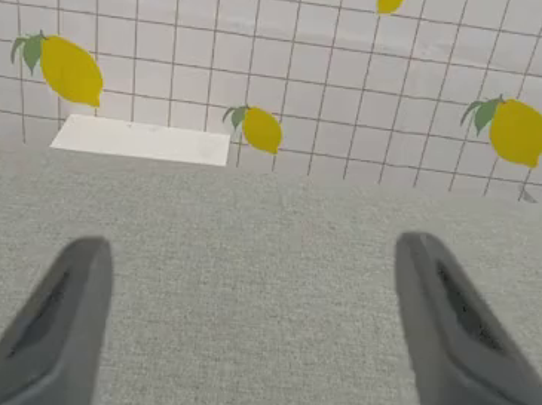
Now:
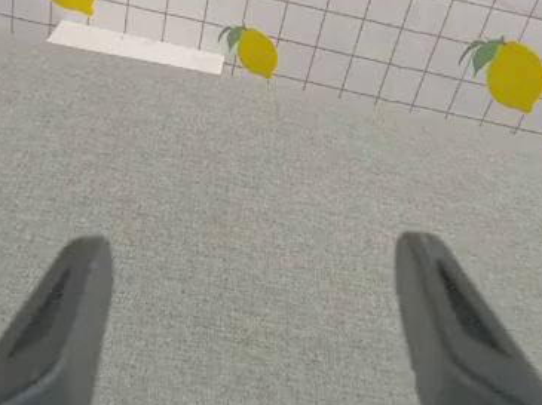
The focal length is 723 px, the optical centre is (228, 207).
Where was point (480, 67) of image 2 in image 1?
[482, 126]
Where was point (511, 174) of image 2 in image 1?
[515, 246]
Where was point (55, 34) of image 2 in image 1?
[64, 132]
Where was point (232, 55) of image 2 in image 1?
[238, 134]
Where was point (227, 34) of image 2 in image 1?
[232, 115]
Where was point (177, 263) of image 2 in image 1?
[189, 370]
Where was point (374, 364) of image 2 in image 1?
out of view
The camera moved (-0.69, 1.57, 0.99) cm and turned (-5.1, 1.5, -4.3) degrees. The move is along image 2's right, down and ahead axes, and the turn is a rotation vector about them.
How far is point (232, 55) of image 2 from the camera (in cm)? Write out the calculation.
Same point in image 1: (238, 134)
Lens distortion: small
With the camera's turn undone = (238, 134) rotated by (5.1, -1.5, 4.3) degrees = (227, 69)
Disparity in y = 69 - 55 = 14 px
Pixels from centre = 69 - 207 = -138 px
Depth = (focal length * move down - pixels from centre * move ahead) / disparity = (723 * 1.57 - (-138) * 0.99) / 14 = (1135.11 - (-136.62)) / 14 = 1271.73 / 14 = 90.8 cm
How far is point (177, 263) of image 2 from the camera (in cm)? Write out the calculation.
Same point in image 1: (189, 370)
Lens distortion: small
With the camera's turn undone = (189, 370) rotated by (5.1, -1.5, 4.3) degrees = (161, 300)
Disparity in y = 300 - 263 = 37 px
Pixels from centre = 300 - 207 = 93 px
Depth = (focal length * move down - pixels from centre * move ahead) / disparity = (723 * 1.57 - 93 * 0.99) / 37 = (1135.11 - 92.07) / 37 = 1043.04 / 37 = 28.2 cm
